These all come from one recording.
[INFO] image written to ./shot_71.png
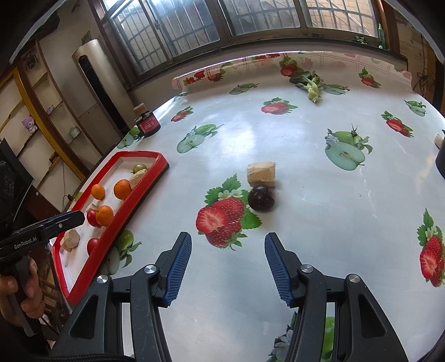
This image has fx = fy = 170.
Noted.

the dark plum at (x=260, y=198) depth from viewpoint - 166 mm
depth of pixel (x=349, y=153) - 188 mm
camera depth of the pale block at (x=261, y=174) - 178 mm
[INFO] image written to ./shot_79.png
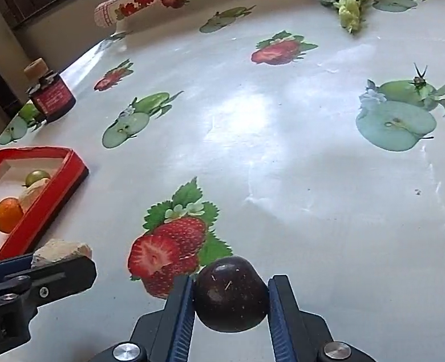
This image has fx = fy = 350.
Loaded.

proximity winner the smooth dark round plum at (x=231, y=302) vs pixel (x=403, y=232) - The smooth dark round plum at (x=231, y=302)
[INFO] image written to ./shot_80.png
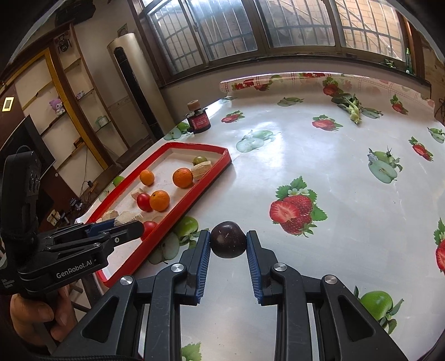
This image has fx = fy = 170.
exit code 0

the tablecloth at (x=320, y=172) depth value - 236 mm
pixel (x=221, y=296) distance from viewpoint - 158 mm
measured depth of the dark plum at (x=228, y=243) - 106 mm
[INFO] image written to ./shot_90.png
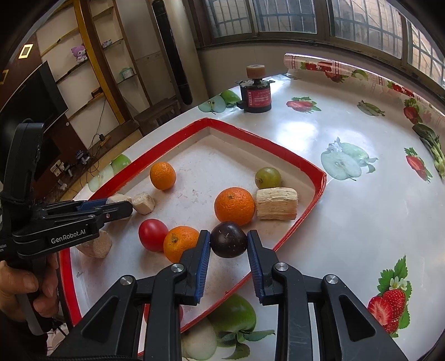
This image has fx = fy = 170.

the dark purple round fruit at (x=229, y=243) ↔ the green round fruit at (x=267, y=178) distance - 82 mm
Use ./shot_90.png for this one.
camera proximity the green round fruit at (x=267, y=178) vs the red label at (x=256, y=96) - The green round fruit
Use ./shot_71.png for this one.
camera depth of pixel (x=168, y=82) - 1418 mm
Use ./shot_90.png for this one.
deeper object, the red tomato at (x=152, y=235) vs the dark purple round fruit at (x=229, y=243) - The red tomato
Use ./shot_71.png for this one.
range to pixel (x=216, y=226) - 184 mm
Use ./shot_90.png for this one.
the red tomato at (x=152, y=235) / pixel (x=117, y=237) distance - 78 mm
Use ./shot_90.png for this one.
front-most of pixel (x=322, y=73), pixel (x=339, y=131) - Pixel (x=339, y=131)
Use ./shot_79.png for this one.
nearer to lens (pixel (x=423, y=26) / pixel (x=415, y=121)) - Pixel (x=415, y=121)
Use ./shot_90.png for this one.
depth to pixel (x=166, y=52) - 1234 mm
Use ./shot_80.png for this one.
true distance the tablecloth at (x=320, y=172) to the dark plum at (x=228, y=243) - 203 mm
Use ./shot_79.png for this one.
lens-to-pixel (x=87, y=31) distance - 1722 mm
